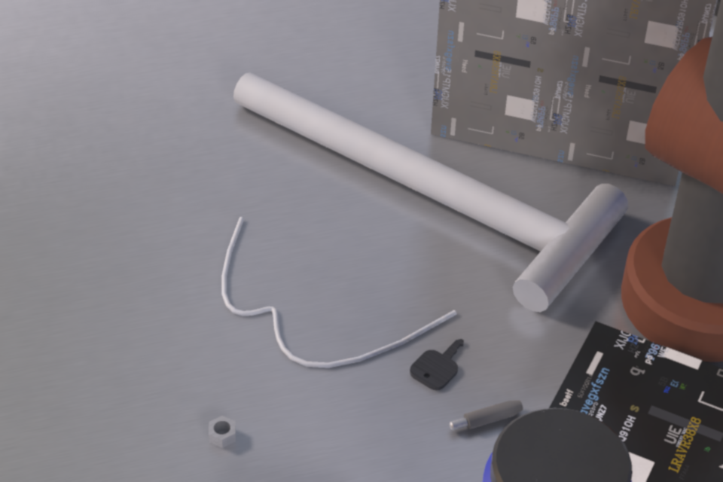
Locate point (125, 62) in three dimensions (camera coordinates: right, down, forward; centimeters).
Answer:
(-18.0, -13.6, 122.6)

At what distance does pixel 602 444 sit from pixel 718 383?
0.21 m

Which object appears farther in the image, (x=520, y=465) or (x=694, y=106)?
(x=694, y=106)

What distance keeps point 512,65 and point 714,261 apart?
0.21 m

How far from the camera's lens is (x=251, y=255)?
3.568 ft

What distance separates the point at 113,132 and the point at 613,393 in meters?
0.42

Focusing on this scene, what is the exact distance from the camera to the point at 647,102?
109.7cm

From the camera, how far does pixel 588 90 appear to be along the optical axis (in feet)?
3.62

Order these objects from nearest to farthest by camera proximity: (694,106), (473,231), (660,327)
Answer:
(694,106), (660,327), (473,231)

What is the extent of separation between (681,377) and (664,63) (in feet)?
0.71

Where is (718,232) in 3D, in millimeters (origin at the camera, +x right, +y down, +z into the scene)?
(216, -5, 975)

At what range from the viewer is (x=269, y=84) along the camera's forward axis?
1172 millimetres

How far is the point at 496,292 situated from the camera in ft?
3.51

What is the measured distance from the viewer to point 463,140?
117.0 cm

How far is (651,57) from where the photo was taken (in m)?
1.07

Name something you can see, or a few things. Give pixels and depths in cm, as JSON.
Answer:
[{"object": "key", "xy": [436, 367], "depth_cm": 101.9}, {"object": "plug", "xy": [488, 415], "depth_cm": 98.6}]

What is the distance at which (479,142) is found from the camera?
116.7 cm

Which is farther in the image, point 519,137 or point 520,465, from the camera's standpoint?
point 519,137
